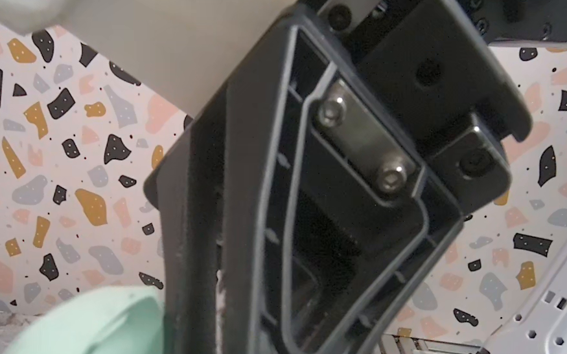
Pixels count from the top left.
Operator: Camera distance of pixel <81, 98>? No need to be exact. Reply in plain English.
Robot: Roughly 64 cm from the viewpoint.
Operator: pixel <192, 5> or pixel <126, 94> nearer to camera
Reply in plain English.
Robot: It looks like pixel <192, 5> is nearer.
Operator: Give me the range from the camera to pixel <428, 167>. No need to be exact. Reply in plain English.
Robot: About 11 cm from the camera.
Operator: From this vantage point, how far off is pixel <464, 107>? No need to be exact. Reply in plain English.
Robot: Roughly 12 cm from the viewpoint.
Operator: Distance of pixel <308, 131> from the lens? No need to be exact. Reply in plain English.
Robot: 10 cm.
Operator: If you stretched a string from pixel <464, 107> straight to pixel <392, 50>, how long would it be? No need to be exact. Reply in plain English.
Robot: roughly 2 cm
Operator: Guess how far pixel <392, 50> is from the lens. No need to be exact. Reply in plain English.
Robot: Approximately 11 cm.
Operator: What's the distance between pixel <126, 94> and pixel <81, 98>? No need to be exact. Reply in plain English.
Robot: It's about 7 cm.
